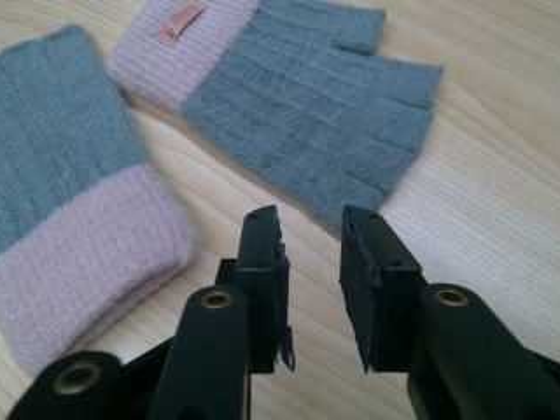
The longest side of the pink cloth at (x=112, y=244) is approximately 87 mm.
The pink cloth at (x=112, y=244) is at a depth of 168 mm.
